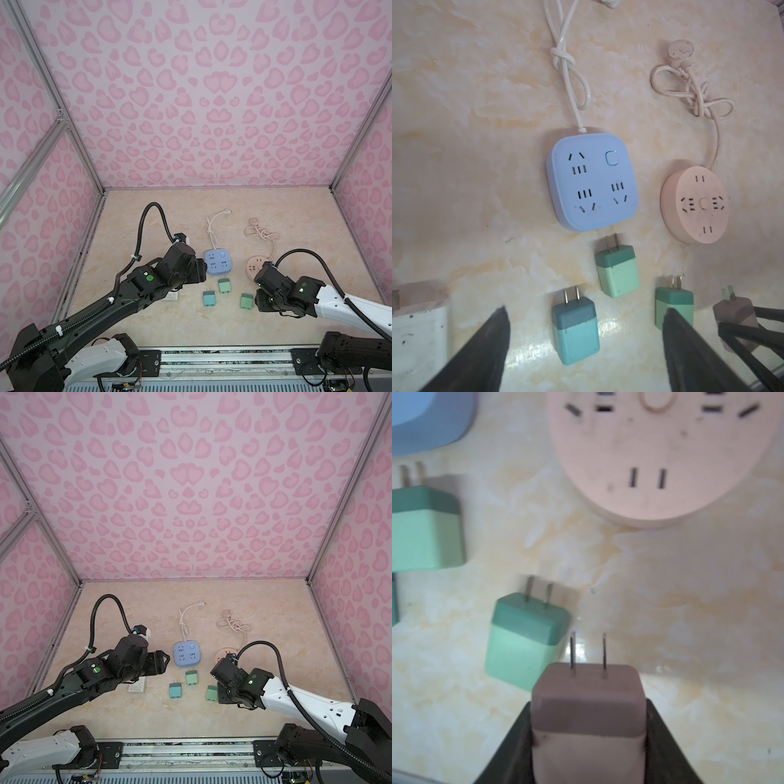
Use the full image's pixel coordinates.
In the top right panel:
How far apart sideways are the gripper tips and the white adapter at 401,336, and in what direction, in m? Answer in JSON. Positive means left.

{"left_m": 0.131}

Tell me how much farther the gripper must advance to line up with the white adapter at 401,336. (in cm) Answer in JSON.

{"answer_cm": 3.9}

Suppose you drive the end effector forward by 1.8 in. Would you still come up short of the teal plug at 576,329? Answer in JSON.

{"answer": true}

